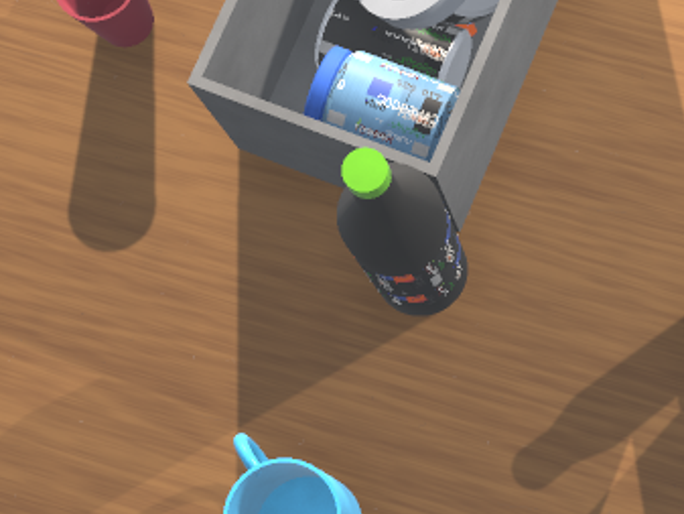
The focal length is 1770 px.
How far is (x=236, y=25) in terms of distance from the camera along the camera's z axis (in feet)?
4.450

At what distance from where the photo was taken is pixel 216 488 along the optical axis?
1.432m

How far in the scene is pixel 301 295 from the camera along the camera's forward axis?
1.456m

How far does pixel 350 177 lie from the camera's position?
1.155m

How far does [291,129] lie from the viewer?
52.44 inches
